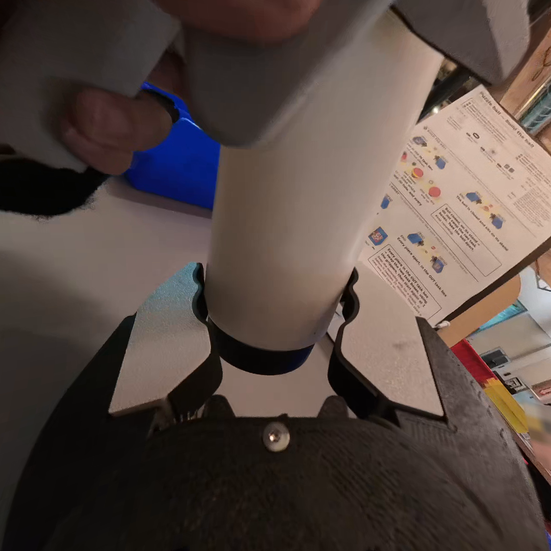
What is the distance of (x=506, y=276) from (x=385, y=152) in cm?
43.3

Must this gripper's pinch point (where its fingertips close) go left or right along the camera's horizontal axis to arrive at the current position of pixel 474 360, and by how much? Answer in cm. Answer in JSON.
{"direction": "right", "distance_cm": 121.5}

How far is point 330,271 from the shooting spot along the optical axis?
0.302 ft

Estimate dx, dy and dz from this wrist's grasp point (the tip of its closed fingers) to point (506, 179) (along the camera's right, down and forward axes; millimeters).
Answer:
(397, -157, 252)

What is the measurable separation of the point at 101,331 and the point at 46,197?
10.5cm

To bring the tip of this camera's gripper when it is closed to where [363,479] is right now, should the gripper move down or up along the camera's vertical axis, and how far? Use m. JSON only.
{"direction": "down", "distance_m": 0.047}

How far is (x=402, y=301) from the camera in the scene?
0.312ft

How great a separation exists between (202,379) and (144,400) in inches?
0.60

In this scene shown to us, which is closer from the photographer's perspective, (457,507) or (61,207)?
(457,507)

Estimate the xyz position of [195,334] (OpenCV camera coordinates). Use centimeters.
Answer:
(-2.7, 2.0, 7.9)

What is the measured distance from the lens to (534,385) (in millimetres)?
4583

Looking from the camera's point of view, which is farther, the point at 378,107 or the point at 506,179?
the point at 506,179

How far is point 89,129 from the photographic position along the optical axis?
6.8cm

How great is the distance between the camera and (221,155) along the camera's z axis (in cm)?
8.5

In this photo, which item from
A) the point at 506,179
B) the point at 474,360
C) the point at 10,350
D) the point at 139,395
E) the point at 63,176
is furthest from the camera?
the point at 474,360

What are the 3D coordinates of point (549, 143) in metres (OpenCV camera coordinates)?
(3.535, -1.704, 2.987)

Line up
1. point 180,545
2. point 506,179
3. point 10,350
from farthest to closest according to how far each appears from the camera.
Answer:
1. point 506,179
2. point 10,350
3. point 180,545

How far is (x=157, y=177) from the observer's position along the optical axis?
267 mm

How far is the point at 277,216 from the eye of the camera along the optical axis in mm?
78

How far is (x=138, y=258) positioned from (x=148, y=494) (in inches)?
8.25

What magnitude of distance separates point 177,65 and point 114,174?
47mm

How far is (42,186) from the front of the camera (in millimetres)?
80

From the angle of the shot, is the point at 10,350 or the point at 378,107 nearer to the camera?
the point at 378,107

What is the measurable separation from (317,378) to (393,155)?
296 millimetres

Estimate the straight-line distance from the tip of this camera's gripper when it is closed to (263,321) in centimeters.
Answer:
5.3

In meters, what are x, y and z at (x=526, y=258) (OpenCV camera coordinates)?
(0.396, -0.026, 0.365)

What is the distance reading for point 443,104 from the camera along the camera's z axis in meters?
4.358
